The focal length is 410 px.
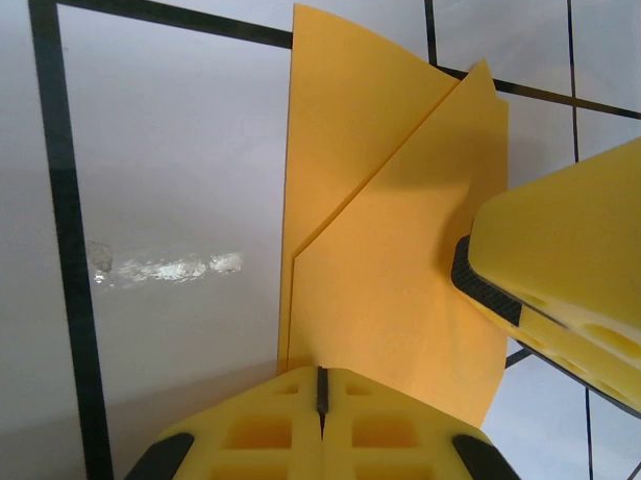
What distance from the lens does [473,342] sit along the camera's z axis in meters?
0.14

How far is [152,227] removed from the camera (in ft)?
0.25

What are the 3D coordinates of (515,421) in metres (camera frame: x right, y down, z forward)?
(0.073, 0.068, 0.154)

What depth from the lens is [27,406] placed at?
0.06 meters

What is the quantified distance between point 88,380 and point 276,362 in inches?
1.48

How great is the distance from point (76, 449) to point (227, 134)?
0.06 m

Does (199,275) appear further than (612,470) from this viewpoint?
No

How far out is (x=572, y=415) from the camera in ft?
0.60

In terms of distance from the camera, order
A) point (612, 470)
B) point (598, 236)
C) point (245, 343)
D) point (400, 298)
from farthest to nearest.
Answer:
point (612, 470) > point (400, 298) > point (245, 343) > point (598, 236)

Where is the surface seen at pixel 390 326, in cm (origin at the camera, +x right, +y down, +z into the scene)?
(1.9, 2.3, 11.1)

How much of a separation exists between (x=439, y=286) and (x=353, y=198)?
0.04 m

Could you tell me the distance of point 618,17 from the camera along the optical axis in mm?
217

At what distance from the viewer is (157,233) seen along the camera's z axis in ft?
0.25

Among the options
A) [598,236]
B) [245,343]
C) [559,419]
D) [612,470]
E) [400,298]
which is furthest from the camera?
[612,470]

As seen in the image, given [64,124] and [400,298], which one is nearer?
[64,124]

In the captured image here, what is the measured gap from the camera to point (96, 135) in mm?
70

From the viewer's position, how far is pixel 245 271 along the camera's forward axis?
0.09 meters

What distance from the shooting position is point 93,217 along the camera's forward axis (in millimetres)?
70

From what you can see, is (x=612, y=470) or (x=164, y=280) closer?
(x=164, y=280)

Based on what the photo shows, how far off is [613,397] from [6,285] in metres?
0.14

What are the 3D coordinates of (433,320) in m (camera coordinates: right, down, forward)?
(0.033, 0.024, 0.122)

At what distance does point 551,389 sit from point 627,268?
13.6 cm

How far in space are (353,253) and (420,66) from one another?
0.06 m
